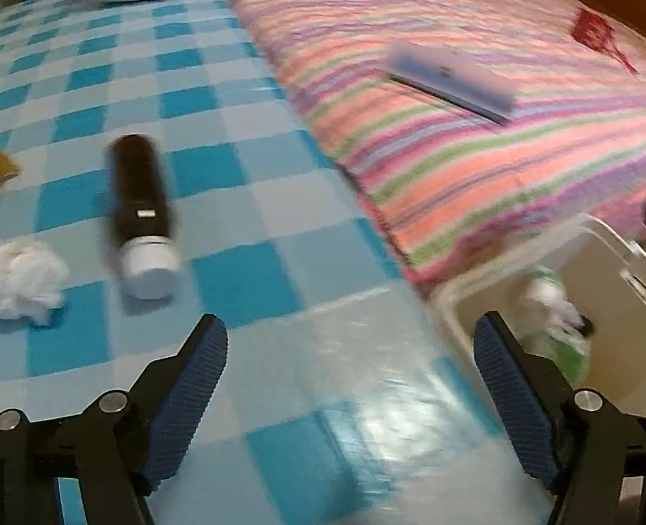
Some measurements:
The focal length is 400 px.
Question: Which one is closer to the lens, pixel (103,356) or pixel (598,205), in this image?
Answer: pixel (103,356)

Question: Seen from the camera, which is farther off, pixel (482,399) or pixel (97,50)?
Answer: pixel (97,50)

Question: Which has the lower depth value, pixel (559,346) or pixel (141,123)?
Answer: pixel (559,346)

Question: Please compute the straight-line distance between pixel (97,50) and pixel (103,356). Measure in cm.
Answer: approximately 44.5cm

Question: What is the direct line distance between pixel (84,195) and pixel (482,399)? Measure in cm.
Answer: approximately 29.9cm

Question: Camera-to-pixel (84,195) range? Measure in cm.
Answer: approximately 26.1cm

